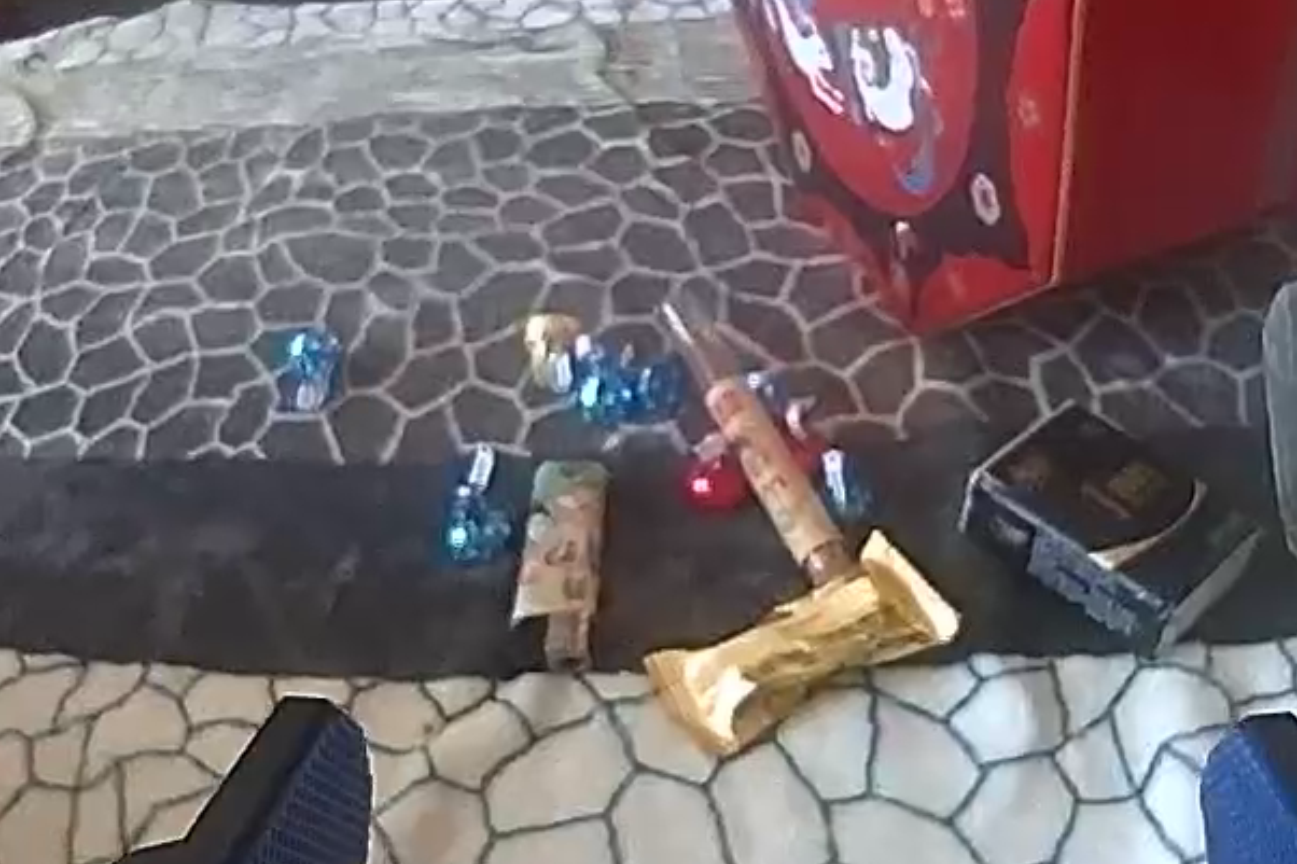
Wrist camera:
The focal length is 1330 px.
Question: From the camera's angle, does the gold wrapped bar head right if it's pushed away from the small dark packet at [1099, 528]?
Answer: no

Question: If the arm must approach the small dark packet at [1099, 528] from the side without crossing over the gold wrapped bar in the image, should it come from the left or right?
Answer: right

Question: Working up from the photo's lower edge, would the gold wrapped bar be met sooner than the small dark packet at [1099, 528]?
Answer: yes

Question: If pixel rows were numbered from the bottom of the photo upward, which of the gold wrapped bar or the small dark packet at [1099, 528] would sit on a higher-numbered row?
Answer: the small dark packet

